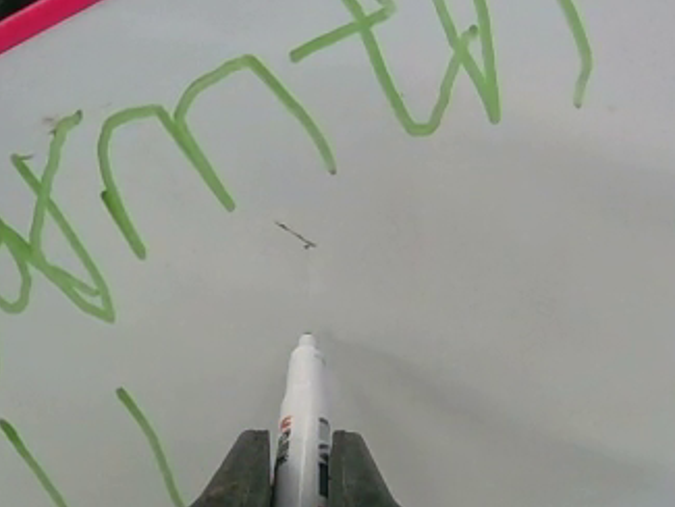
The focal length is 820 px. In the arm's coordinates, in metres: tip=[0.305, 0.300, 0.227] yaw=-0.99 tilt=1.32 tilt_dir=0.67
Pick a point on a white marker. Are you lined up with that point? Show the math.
White marker: pixel (306, 433)
Spot straight below the gripper: (309, 453)
Offset right in the picture: about 0.002 m
Offset up in the picture: about 0.001 m
Picture right, in the arm's axes = (cos(yaw), sin(yaw)) = (cos(-0.99), sin(-0.99)) = (0.549, -0.836)
Picture up, in the arm's axes = (-sin(yaw), cos(yaw)) = (0.836, 0.549)
Move = offset right * picture right + offset up * picture up = 0.002 * (0.549, -0.836) + 0.001 * (0.836, 0.549) = (0.002, -0.001) m
Target = tip + move = (0.305, 0.300) + (0.002, -0.001) = (0.307, 0.299) m
Length of the move = sqrt(0.002^2 + (-0.001)^2) = 0.002 m
Lined up (within 0.02 m)? 0.002 < 0.02, so yes
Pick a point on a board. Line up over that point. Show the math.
Board: pixel (601, 142)
Spot straight below the gripper: (309, 453)
Offset right in the picture: about 0.059 m
Offset up in the picture: about 0.069 m
Picture right, in the arm's axes = (cos(yaw), sin(yaw)) = (cos(-0.99), sin(-0.99)) = (0.549, -0.836)
Picture up, in the arm's axes = (-sin(yaw), cos(yaw)) = (0.836, 0.549)
Move = offset right * picture right + offset up * picture up = 0.059 * (0.549, -0.836) + 0.069 * (0.836, 0.549) = (0.090, -0.011) m
Target = tip + move = (0.305, 0.300) + (0.090, -0.011) = (0.395, 0.289) m
Length of the move = sqrt(0.090^2 + (-0.011)^2) = 0.091 m
Lined up already (within 0.02 m)? 0.091 >= 0.02, so no
